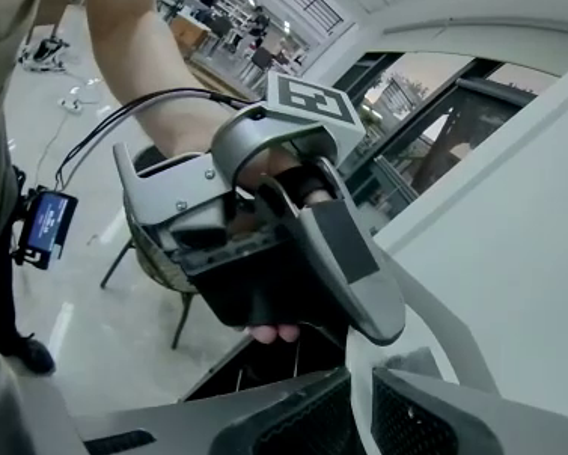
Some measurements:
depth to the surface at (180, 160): 12.6 cm
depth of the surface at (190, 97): 17.1 cm
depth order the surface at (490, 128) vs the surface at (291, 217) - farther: the surface at (490, 128)
